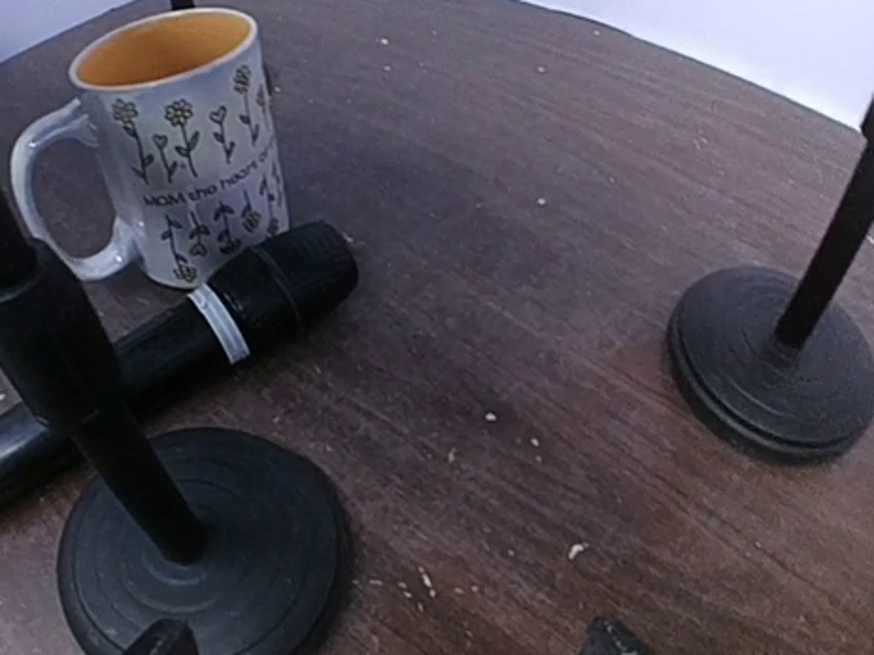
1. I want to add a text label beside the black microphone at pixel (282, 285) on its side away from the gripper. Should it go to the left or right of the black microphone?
left
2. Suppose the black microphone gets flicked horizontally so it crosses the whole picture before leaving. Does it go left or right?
right
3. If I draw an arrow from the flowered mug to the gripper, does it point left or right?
right
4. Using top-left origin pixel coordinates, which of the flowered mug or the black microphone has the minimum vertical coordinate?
the flowered mug
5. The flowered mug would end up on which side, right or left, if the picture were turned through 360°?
left
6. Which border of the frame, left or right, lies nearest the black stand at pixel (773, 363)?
right
